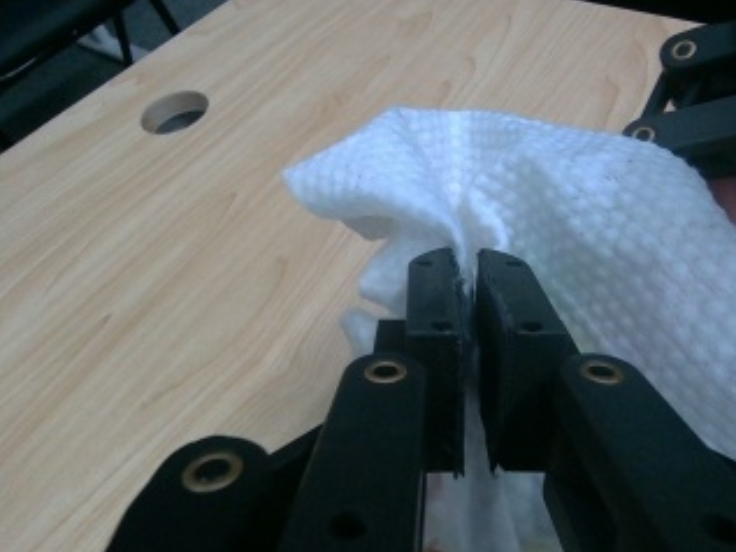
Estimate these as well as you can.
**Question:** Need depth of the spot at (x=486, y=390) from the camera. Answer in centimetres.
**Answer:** Around 8.5 centimetres

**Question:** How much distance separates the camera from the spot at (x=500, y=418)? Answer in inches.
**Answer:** Around 3.0 inches

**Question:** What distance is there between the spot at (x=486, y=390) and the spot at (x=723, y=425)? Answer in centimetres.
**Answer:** Around 3.8 centimetres

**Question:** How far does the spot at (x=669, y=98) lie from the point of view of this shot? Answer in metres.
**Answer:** Around 0.116 metres

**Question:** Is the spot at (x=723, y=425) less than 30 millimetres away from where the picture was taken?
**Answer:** No

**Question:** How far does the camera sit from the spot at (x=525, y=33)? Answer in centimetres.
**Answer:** Around 36.9 centimetres

